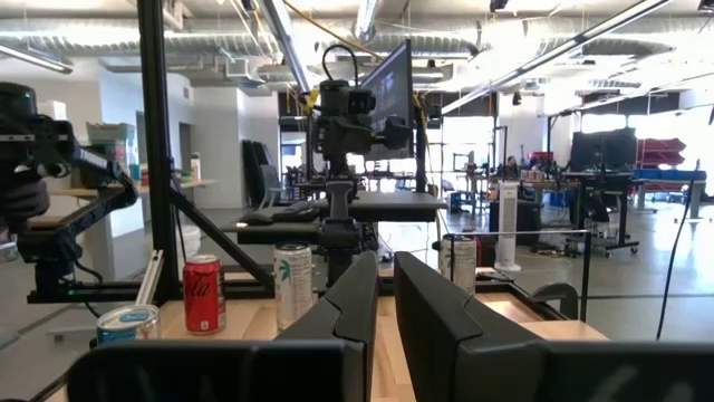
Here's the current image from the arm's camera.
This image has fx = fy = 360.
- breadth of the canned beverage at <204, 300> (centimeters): 6.1
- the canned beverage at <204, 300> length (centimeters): 12.7
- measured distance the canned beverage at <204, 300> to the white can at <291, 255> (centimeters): 17.6
